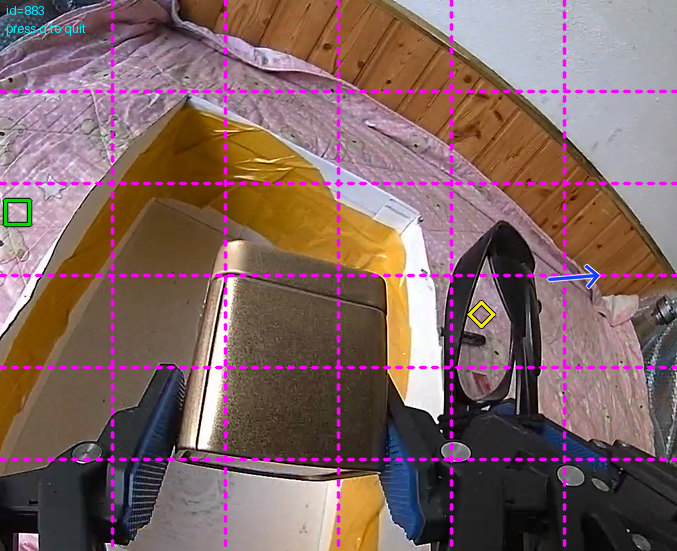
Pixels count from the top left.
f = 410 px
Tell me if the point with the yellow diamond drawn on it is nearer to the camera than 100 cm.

Yep.

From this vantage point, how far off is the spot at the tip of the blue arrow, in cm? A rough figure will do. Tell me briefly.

90 cm.

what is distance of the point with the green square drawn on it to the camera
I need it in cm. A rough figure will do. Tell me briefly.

About 26 cm.

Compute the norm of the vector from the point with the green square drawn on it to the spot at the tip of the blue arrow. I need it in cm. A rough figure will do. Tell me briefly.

About 113 cm, straight-line.

